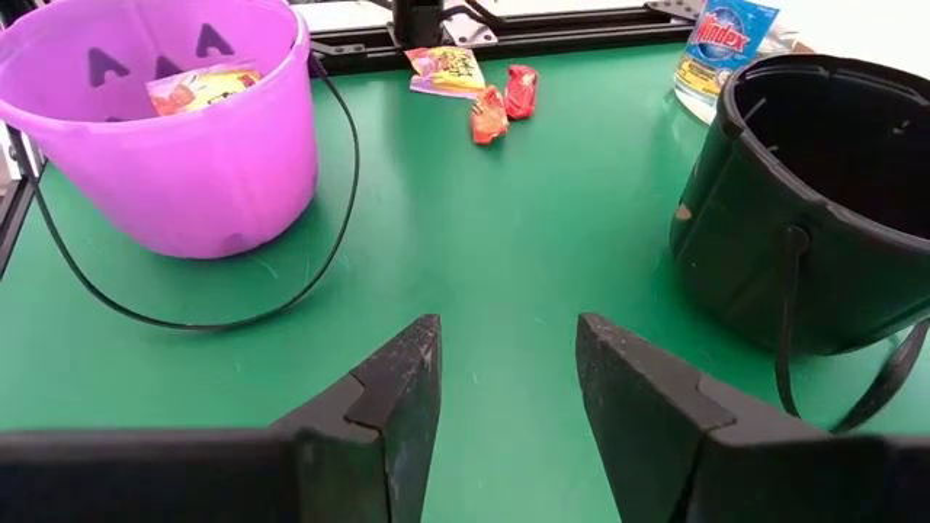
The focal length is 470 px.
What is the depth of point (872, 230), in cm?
21.0
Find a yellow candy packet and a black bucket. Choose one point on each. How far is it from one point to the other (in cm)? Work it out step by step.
Yellow candy packet: pixel (446, 77), depth ~ 49.3 cm
Black bucket: pixel (802, 220), depth ~ 22.9 cm
Offset across the image ~ 25.0 cm
Depth offset = 49.3 - 22.9 = 26.4 cm
Distance = sqrt(offset across the image**2 + depth offset**2) = sqrt(25.0**2 + 26.4**2) = 36.4 cm
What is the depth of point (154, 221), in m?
0.29
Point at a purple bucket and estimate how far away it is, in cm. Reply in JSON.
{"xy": [198, 179], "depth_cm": 26.5}
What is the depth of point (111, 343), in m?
0.30
